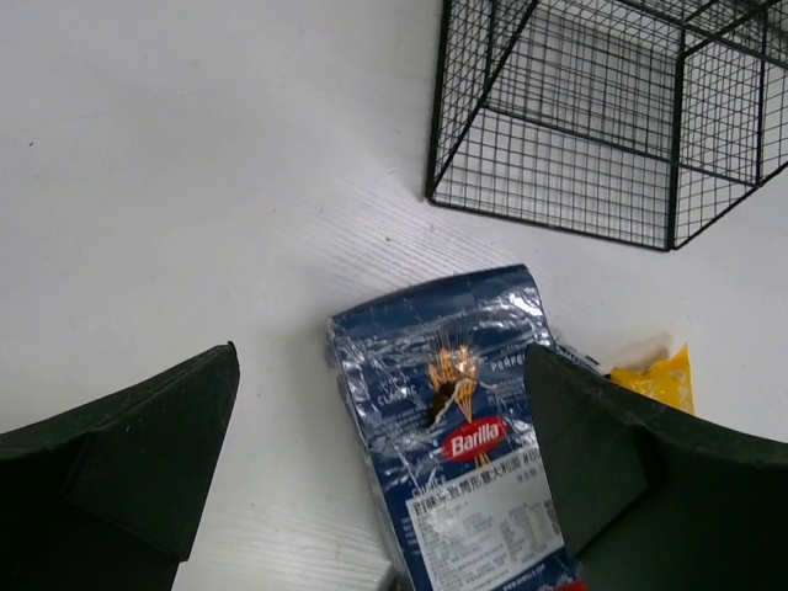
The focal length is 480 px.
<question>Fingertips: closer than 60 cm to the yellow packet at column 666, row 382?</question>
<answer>yes</answer>
